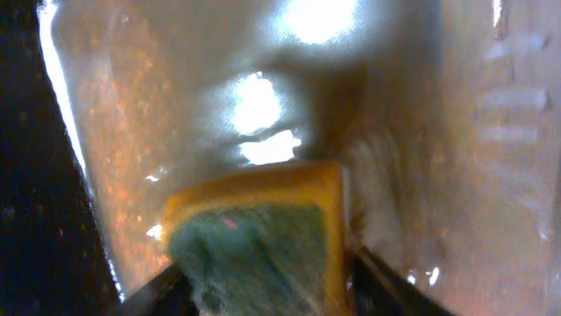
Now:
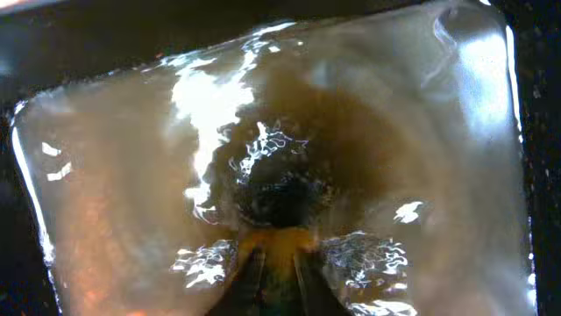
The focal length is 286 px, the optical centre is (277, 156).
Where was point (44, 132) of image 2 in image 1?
[82, 26]
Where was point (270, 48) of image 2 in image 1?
out of view
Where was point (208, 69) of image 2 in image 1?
out of view
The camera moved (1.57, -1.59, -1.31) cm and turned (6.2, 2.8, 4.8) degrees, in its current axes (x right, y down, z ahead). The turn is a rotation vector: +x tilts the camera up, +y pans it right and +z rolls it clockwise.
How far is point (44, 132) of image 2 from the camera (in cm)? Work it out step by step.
Match in image 1: (82, 26)
Lens distortion: small
Without the rotation = (82, 26) rotated by (-6.2, -2.8, -4.8) degrees = (60, 75)
Parallax in y = 75 - 132 = -57 px
Pixels from centre = 75 - 156 = -81 px
Depth = (focal length · move down - pixels from centre · move ahead) / parallax = (286 · (-1.59) - (-81) · (-1.31)) / (-57) = (-454.74 - 106.11) / (-57) = -560.85 / (-57) = 9.8 cm
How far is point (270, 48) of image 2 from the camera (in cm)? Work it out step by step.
Match in image 1: out of view, so can't triangulate
Depth by eye ≈ 8.6 cm
